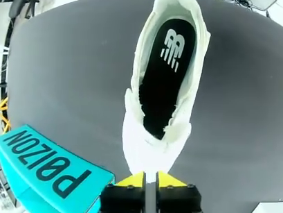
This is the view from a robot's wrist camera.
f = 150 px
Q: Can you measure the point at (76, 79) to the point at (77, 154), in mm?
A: 190 mm.
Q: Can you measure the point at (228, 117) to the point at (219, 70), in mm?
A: 83 mm.
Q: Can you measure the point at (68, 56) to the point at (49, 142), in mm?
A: 250 mm.
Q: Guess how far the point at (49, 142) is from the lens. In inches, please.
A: 14.4 in.
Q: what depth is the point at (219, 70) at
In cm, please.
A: 21.5 cm.
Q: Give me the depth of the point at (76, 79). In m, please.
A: 0.306 m.
